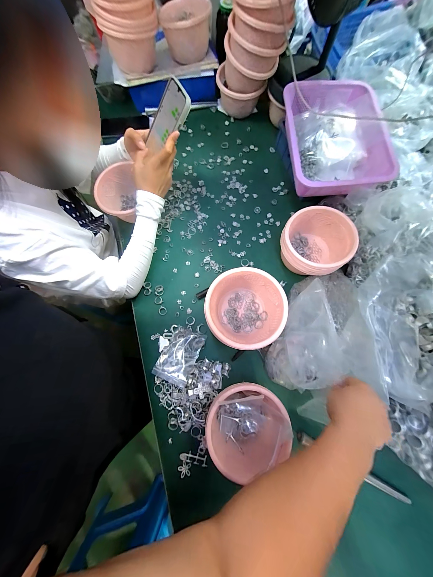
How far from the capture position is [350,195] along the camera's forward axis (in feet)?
1.539

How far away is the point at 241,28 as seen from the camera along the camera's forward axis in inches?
17.78

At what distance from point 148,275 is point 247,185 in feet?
1.312

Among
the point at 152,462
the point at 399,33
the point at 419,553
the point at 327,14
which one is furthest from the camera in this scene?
the point at 152,462

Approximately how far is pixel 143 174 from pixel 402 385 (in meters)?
0.637

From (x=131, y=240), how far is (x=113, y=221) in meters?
0.322

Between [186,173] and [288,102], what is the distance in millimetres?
314

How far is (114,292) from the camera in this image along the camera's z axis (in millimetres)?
433

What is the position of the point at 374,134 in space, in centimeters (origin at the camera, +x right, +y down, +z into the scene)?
(36.7, -35.7, 44.8)

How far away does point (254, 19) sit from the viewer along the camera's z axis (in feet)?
1.421

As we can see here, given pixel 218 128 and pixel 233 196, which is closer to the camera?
pixel 233 196

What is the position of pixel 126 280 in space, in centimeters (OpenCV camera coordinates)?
(-20.1, -1.9, 43.2)

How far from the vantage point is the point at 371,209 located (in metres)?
0.406

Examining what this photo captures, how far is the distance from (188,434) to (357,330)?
0.427 meters

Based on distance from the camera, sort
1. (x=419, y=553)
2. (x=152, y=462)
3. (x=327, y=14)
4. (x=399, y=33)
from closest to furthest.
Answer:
(x=419, y=553) → (x=327, y=14) → (x=399, y=33) → (x=152, y=462)

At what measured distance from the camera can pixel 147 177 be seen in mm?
401

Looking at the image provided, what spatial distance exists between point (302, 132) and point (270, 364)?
596mm

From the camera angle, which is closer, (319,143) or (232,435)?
(232,435)

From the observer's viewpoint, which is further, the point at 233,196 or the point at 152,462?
the point at 152,462

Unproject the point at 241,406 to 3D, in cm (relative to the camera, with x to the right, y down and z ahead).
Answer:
(5.1, 24.1, 39.6)

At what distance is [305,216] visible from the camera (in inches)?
18.07

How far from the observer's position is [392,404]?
1.314ft

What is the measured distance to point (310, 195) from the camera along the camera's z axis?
48.3 cm
